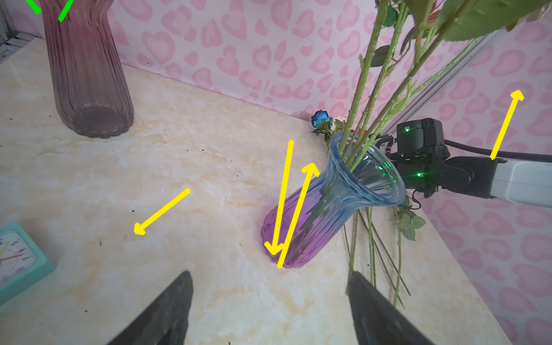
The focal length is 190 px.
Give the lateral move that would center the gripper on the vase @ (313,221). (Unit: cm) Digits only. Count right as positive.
6.4

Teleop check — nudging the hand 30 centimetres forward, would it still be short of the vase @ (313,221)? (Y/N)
N

